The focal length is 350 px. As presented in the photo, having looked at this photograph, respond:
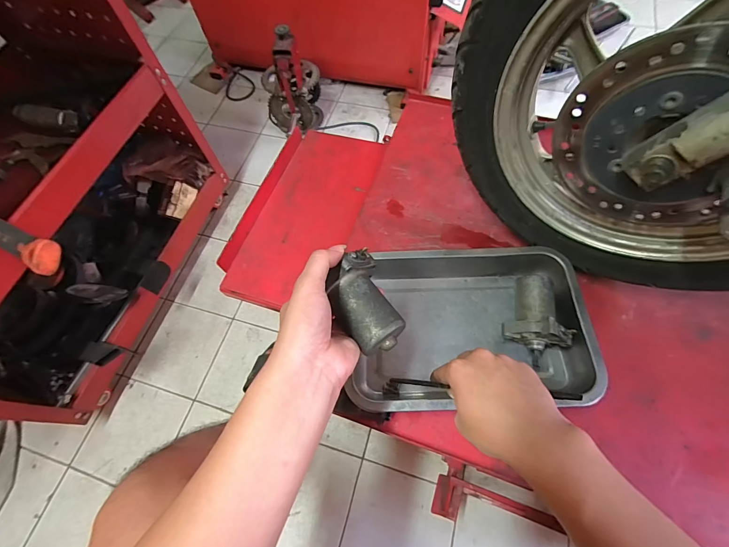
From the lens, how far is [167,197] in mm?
859

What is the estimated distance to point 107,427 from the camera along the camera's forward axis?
77.0cm

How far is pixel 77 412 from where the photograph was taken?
69.9cm

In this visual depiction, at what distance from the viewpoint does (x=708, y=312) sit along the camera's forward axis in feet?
1.58

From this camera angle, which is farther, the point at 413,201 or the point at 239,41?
the point at 239,41

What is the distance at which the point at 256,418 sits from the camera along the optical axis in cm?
24.2

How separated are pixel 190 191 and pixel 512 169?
766mm

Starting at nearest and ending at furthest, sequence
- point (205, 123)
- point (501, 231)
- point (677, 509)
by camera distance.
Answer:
1. point (677, 509)
2. point (501, 231)
3. point (205, 123)

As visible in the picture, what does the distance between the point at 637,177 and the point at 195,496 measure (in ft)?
1.41

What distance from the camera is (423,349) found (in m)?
0.48

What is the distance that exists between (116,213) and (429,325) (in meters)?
0.81

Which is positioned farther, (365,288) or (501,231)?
(501,231)

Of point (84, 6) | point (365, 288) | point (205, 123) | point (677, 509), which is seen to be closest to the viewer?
point (365, 288)

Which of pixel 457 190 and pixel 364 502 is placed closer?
pixel 457 190

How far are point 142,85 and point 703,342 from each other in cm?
99.3

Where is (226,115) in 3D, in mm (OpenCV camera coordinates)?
(-468, -535, 1185)

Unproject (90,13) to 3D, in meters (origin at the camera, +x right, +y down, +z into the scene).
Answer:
(-0.504, -0.478, 0.644)

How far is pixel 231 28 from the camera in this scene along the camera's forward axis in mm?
1160

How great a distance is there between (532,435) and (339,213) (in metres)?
0.43

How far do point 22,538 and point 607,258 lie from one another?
1154mm

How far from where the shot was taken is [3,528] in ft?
2.31

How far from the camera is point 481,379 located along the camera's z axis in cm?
31.4

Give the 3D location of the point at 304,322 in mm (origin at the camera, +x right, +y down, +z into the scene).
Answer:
(-46, 38, 270)
